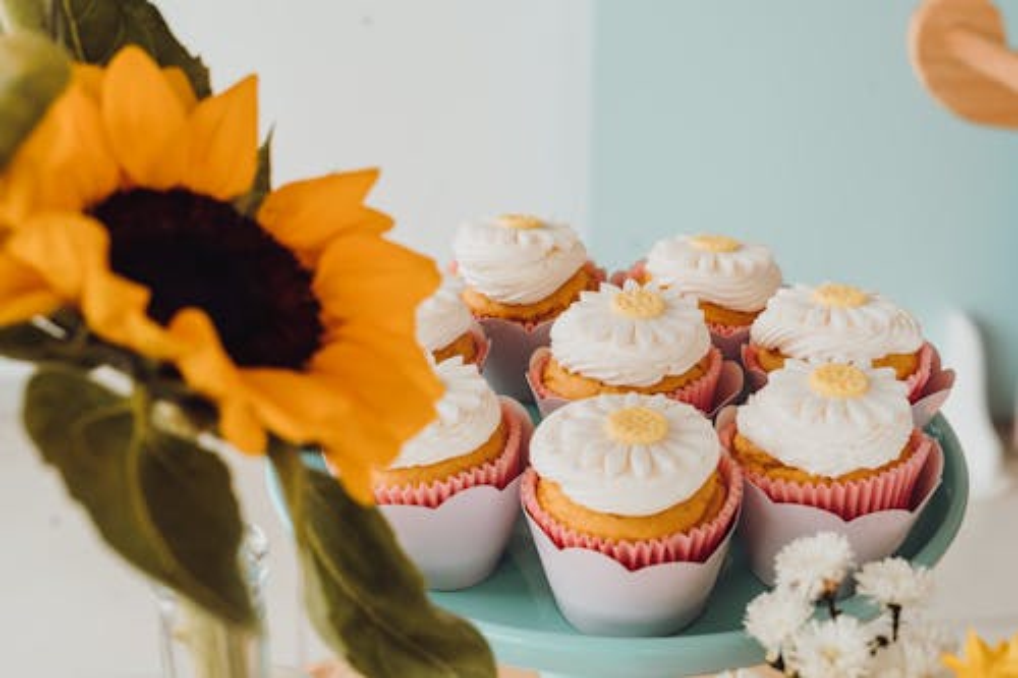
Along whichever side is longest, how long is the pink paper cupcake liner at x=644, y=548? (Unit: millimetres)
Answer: The span of the pink paper cupcake liner at x=644, y=548 along its longest direction is 67 mm.
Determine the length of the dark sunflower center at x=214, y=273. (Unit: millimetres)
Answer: The physical length of the dark sunflower center at x=214, y=273 comes to roughly 57 mm.
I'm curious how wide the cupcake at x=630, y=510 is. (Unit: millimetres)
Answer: Edge to edge, the cupcake at x=630, y=510 spans 76 mm.
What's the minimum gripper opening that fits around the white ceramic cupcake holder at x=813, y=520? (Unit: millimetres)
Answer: The true width of the white ceramic cupcake holder at x=813, y=520 is 73 mm.
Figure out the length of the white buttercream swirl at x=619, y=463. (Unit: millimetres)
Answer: Measured end to end, the white buttercream swirl at x=619, y=463 is approximately 67 mm.
